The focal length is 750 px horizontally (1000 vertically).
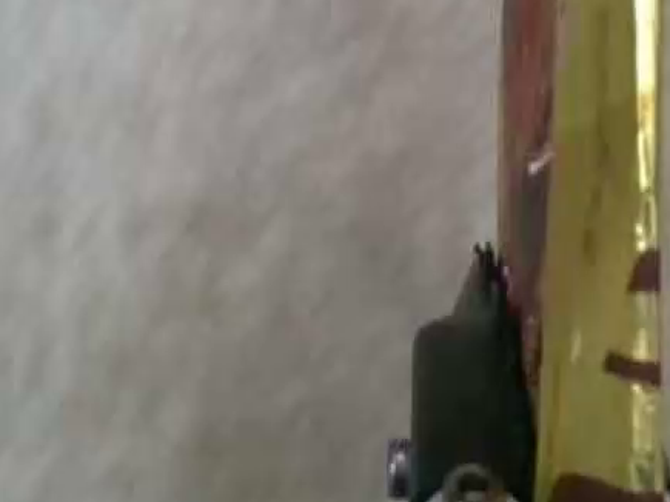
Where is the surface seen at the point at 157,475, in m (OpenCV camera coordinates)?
(-0.031, 0.030, 0.138)

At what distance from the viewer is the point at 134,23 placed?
173 mm

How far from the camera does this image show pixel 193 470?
137 millimetres

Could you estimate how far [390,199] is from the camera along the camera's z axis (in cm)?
14.6

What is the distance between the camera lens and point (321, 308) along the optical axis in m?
0.142

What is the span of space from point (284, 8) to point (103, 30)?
40mm

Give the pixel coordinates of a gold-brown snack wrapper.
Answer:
(589, 211)

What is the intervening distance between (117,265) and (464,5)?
81 mm

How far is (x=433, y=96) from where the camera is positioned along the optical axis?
152 mm

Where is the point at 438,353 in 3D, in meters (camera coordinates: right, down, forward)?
(0.017, 0.012, 0.119)

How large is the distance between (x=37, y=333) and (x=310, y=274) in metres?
0.053

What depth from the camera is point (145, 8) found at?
174mm

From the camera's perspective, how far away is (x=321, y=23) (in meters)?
0.163

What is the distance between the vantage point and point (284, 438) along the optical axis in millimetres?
136

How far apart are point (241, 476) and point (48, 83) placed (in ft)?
0.265
